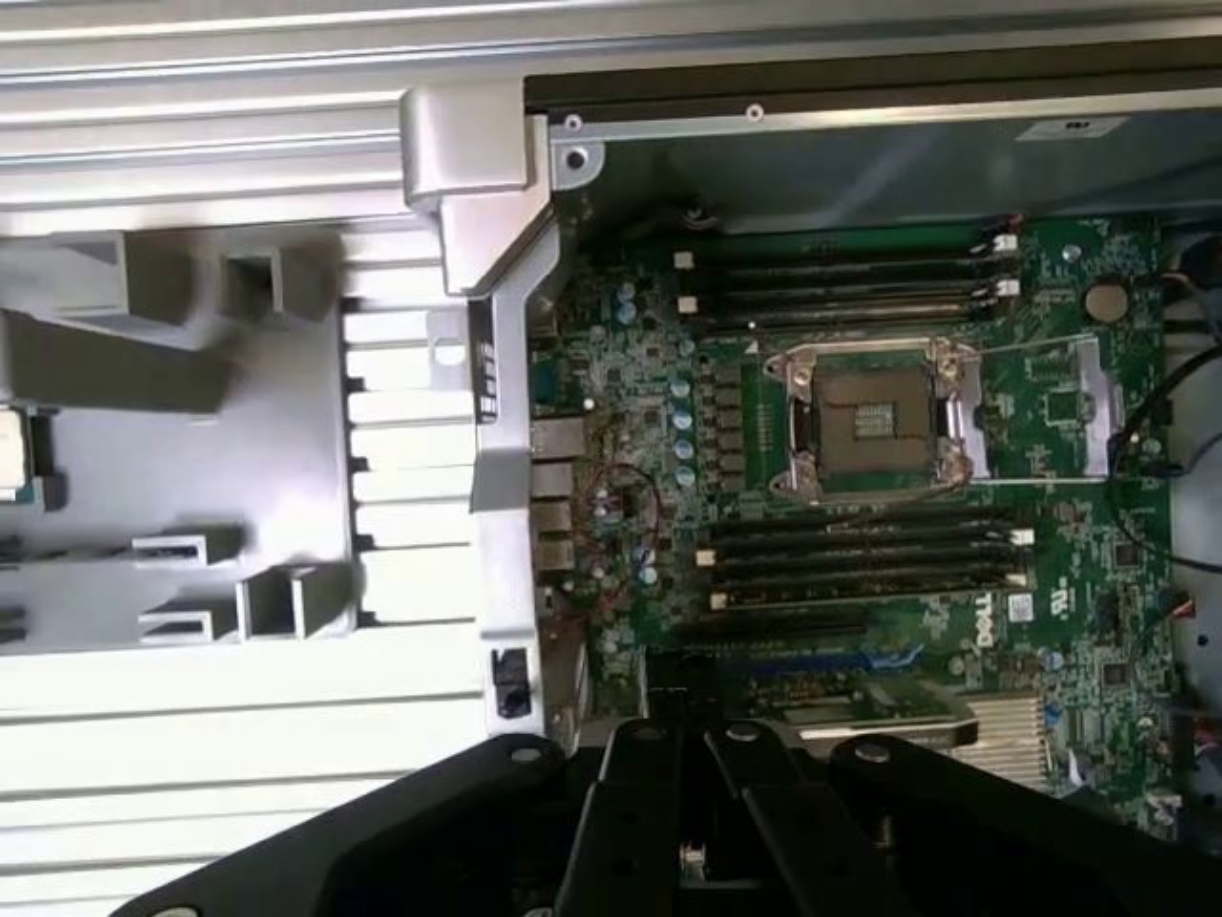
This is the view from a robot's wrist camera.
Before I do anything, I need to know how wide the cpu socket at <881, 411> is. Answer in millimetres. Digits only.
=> 84
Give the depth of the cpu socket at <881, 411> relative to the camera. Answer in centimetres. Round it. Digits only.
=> 36
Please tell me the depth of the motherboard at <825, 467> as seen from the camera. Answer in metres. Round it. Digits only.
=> 0.35
